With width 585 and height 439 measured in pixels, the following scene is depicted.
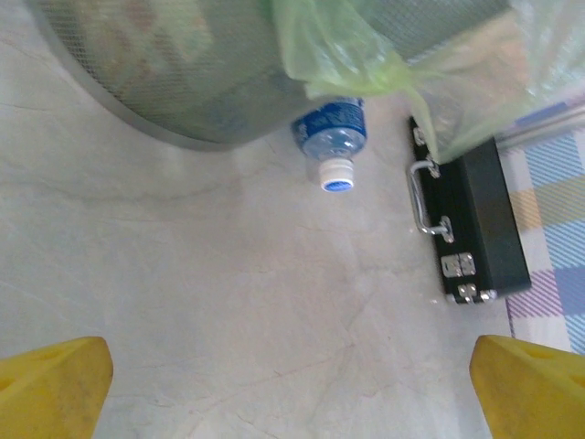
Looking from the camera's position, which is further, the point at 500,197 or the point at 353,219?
the point at 500,197

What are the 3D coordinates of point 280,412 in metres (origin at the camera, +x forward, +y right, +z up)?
(0.268, -0.005, -0.143)

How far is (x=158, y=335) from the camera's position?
220 mm

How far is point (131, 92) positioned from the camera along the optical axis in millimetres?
200

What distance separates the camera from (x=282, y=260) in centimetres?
30.7

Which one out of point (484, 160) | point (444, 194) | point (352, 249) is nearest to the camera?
point (352, 249)

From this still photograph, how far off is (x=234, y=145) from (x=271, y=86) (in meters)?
0.126

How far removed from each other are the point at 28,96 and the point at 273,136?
0.626ft

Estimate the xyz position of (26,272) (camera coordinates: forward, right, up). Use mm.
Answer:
(181, -133, -26)

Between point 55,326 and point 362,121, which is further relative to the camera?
point 362,121

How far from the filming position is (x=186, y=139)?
0.261m

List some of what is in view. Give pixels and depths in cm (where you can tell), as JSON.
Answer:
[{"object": "black rectangular case", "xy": [471, 229], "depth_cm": 47.4}, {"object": "hanging bag", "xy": [347, 55]}, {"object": "blue label", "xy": [335, 116], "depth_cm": 31.9}]

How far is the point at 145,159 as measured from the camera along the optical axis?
242mm

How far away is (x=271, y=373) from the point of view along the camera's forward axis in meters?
0.270

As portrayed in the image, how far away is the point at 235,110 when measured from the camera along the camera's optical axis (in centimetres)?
19.6

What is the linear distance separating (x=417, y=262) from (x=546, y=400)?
0.422m

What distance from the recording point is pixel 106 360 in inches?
3.63

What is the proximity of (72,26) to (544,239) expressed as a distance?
83.3 centimetres
